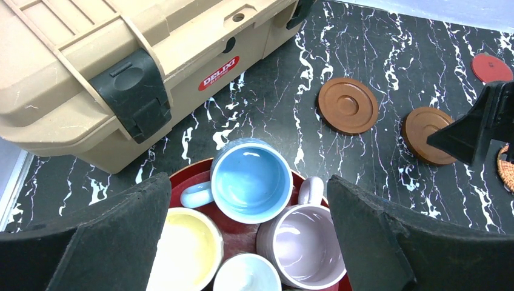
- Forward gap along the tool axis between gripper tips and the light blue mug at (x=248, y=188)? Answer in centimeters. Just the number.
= 10.5
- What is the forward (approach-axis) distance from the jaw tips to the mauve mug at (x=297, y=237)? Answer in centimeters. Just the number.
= 5.1
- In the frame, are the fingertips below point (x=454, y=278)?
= no
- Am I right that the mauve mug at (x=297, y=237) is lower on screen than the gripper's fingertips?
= yes
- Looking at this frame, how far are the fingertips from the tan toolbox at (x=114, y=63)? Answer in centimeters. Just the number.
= 14.6
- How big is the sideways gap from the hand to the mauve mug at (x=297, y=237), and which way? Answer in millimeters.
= right by 63
